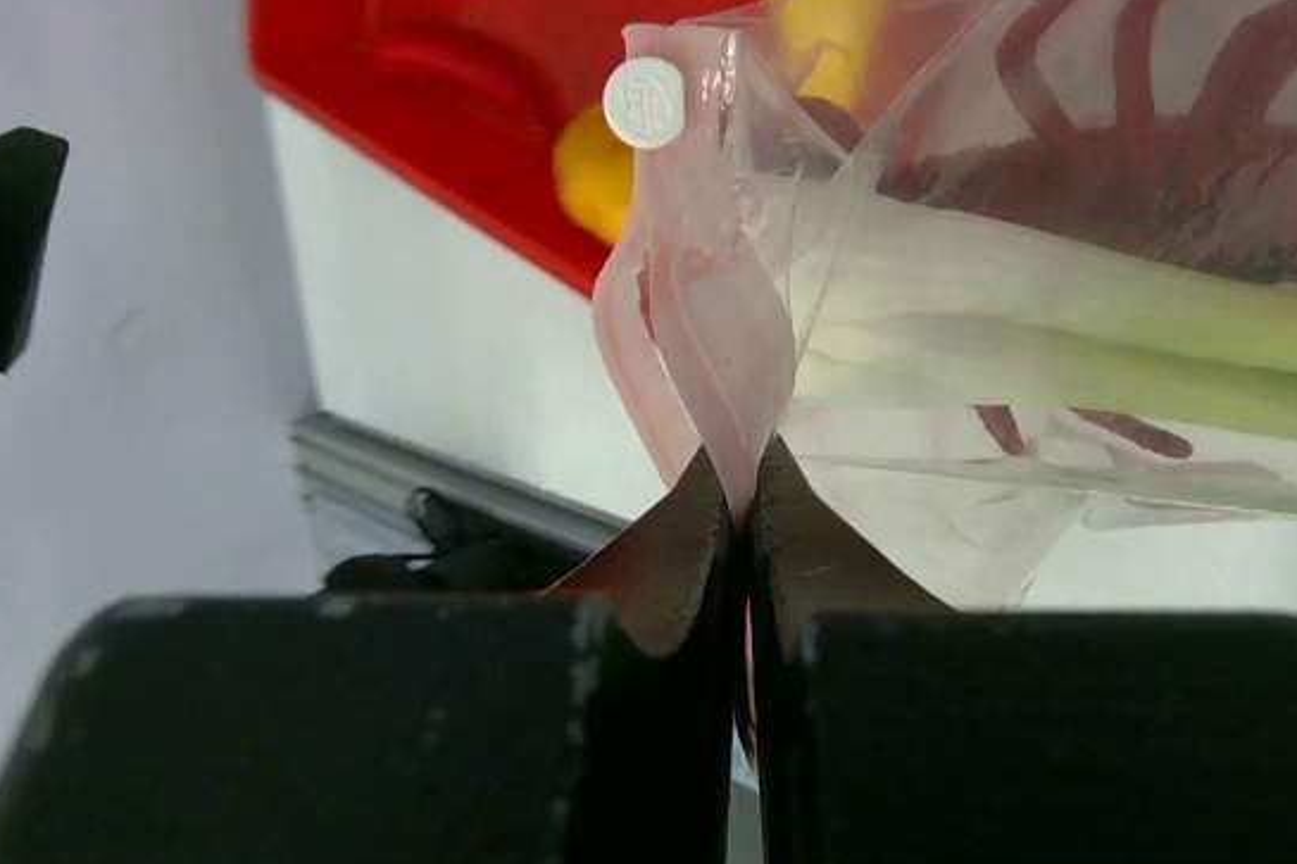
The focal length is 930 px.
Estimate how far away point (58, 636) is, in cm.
72.6
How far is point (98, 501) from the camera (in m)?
0.733
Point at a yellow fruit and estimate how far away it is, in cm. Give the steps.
Position in the image: (596, 165)
Endpoints: (592, 105), (592, 234)
Apparent span = 234 - 105 = 129 px
True span: about 6.3 cm
Depth = focal length * true span / apparent span = 930 * 6.3 / 129 = 45.4 cm
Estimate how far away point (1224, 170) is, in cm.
29.4
